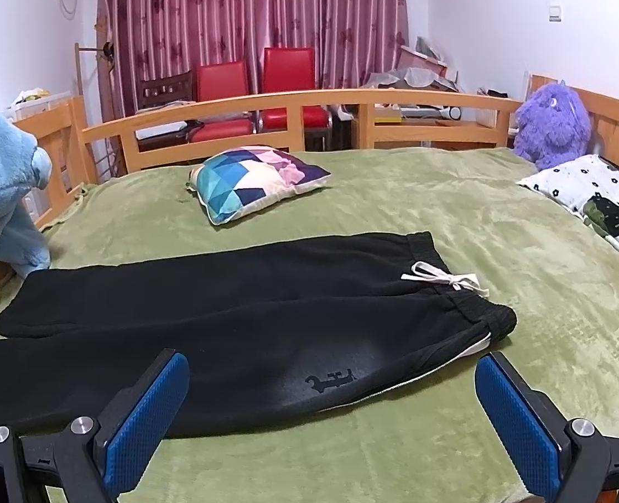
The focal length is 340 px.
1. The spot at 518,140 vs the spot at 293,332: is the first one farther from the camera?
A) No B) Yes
B)
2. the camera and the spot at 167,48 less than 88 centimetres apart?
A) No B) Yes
A)
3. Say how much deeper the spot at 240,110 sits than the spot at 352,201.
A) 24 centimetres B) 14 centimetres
A)
